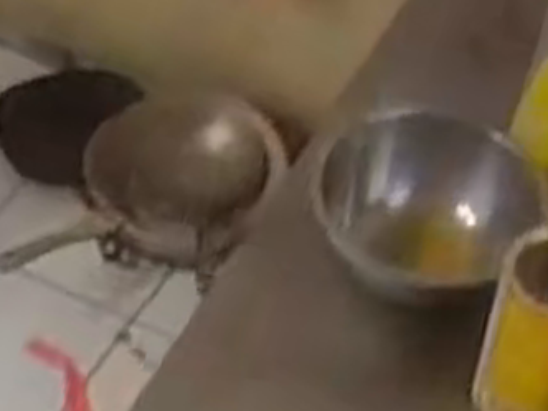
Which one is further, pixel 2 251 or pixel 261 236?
pixel 2 251

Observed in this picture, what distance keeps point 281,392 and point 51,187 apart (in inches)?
53.59

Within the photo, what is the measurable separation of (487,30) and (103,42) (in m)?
1.593

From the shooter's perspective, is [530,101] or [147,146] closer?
[530,101]

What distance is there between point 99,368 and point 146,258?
0.615 ft

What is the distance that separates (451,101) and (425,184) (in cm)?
32.7

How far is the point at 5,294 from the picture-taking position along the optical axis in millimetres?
2028

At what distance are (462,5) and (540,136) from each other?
237 millimetres

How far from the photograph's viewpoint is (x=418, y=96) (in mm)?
1333

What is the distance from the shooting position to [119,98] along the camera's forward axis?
2304 millimetres

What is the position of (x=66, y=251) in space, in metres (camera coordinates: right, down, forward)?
(-0.322, 0.071, 2.081)

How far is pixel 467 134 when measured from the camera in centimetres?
101.1

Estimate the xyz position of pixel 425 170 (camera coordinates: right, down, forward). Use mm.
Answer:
(118, -27, 1009)

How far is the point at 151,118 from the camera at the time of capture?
7.370ft

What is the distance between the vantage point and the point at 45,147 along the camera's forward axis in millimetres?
2236

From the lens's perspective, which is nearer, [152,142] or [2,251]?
[2,251]

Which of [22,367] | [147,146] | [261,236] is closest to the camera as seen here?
[261,236]

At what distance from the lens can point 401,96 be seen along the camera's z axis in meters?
1.327

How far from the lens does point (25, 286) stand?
80.23 inches

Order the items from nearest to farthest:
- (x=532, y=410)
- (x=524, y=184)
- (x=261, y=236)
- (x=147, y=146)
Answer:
(x=532, y=410), (x=524, y=184), (x=261, y=236), (x=147, y=146)

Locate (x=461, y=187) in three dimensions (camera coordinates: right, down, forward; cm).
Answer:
(14.7, -1.4, 101.2)

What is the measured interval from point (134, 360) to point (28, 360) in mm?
156

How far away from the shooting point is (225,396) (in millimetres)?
938
